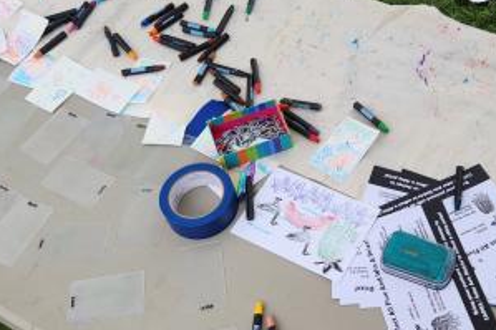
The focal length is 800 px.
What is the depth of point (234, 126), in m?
1.26
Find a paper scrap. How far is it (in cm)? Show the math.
Position in the image: (307, 223)
Endpoints: (254, 209), (364, 236)
Apparent size = √((364 - 254)² + (236 - 209)²) = 113 px
Real size ≈ 16.7 cm
Depth = focal length · real size / apparent size = 800 · 16.7 / 113 = 118.2 cm
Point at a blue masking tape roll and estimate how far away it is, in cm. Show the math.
Position in the image: (191, 183)
Endpoints: (158, 203), (236, 198)
Apparent size = √((236 - 158)² + (203 - 198)²) = 78 px
Real size ≈ 11.6 cm
Depth = focal length · real size / apparent size = 800 · 11.6 / 78 = 119.0 cm
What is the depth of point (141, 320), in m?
1.13
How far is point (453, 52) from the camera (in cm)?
134.3
